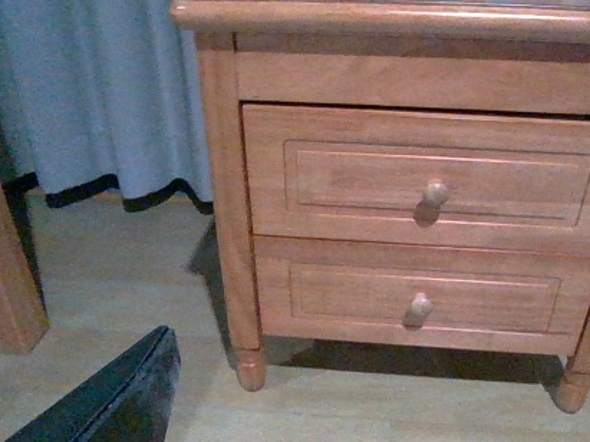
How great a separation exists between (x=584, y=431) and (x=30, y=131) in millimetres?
968

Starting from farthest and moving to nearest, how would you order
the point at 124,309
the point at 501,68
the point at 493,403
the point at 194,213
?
the point at 194,213
the point at 124,309
the point at 493,403
the point at 501,68

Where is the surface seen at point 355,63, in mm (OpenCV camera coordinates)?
(50, -128, 468)

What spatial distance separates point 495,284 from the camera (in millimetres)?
558

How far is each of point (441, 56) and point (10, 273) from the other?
0.590 metres

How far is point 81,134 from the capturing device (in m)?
1.085

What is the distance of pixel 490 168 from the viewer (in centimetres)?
49.5

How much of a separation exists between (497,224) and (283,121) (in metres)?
0.219

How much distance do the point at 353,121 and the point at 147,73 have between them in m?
0.607

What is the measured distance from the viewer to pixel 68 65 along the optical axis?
3.343 feet

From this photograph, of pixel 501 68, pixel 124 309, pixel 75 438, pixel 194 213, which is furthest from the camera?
pixel 194 213

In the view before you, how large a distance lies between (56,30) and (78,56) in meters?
0.055

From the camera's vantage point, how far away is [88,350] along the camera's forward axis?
0.808 metres

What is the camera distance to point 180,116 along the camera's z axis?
105.5 cm

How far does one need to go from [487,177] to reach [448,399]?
1.122 feet

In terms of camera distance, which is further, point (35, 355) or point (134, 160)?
point (134, 160)

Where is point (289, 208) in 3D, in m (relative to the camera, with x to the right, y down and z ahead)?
(-0.004, -0.012, 0.558)

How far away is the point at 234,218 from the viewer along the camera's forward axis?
1.866 ft

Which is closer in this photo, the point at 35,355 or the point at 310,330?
the point at 310,330

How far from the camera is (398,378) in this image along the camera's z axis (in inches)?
29.48

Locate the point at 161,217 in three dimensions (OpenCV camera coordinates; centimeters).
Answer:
(-25.1, -0.6, 111.9)

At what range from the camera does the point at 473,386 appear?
28.60 inches
